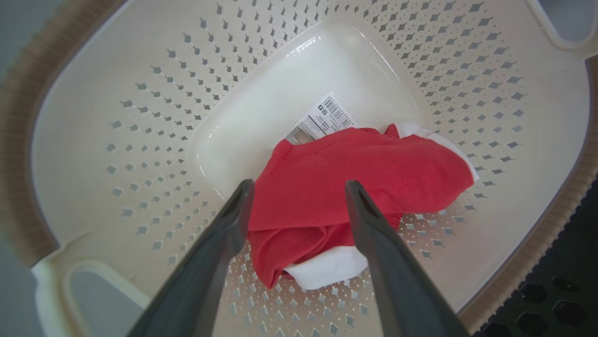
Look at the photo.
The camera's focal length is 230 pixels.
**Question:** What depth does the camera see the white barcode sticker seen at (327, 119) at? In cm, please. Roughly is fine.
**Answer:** It's about 26 centimeters away.

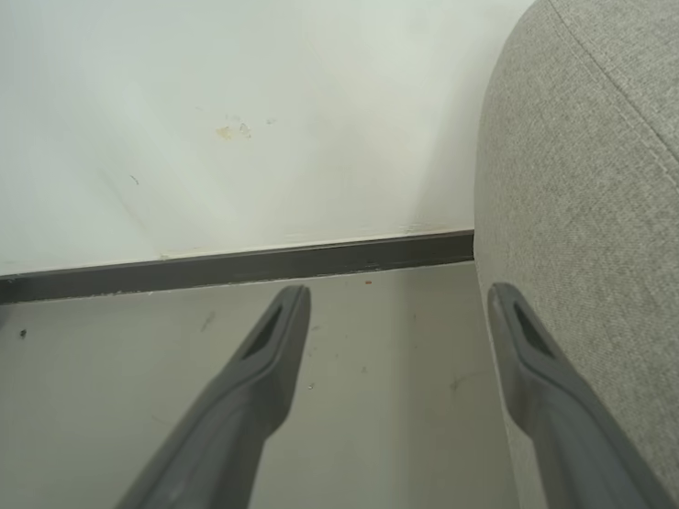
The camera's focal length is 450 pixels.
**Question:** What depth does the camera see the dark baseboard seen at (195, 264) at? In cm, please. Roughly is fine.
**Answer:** It's about 60 centimeters away.

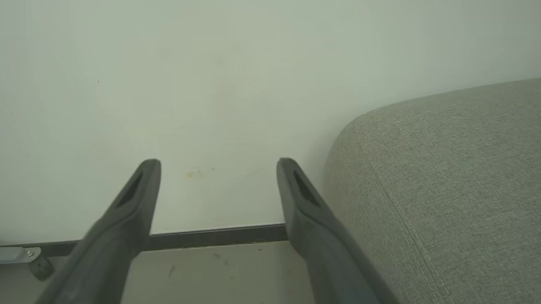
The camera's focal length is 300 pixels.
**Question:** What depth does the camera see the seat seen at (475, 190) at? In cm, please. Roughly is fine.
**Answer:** It's about 25 centimeters away.

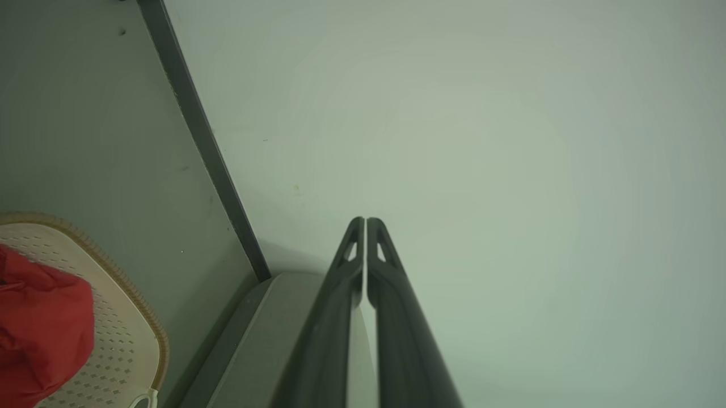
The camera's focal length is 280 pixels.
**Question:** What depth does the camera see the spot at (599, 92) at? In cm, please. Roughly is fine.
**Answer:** It's about 33 centimeters away.

